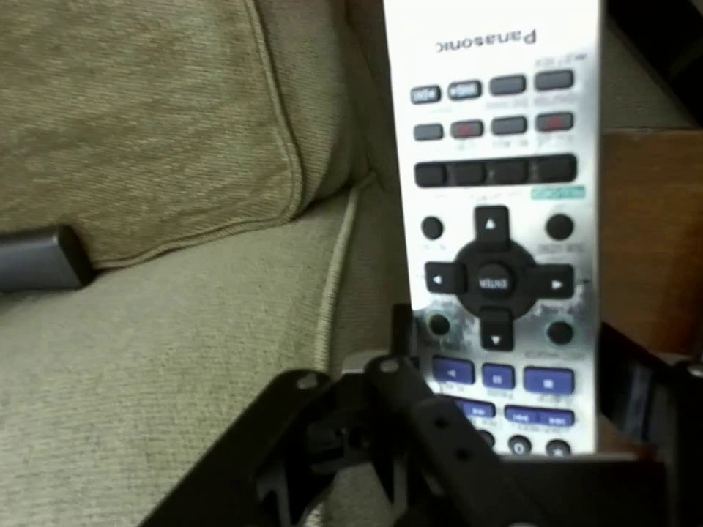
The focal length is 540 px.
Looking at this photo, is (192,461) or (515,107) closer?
(515,107)

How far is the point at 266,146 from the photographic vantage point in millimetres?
396

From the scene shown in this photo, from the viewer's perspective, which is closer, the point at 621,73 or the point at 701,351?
the point at 701,351

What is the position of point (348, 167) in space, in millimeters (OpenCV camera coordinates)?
(-2, -80, 453)

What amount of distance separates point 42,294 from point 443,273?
0.42 m

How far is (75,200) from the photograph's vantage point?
428 millimetres

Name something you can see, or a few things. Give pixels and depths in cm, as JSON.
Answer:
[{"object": "silver remote", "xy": [499, 173], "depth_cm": 13.0}]

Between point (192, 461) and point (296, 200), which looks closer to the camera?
point (192, 461)

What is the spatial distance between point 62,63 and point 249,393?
0.886 ft

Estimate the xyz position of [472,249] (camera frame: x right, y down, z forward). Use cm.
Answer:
(3.2, -0.4, 13.8)

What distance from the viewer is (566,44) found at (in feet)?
0.39

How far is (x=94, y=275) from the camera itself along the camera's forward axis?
46.2 centimetres

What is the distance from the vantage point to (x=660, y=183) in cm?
22.9

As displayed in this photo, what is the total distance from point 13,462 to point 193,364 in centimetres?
8.7

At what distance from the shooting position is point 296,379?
0.388ft

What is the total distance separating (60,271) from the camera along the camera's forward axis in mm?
443

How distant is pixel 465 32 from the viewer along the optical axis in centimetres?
12.6
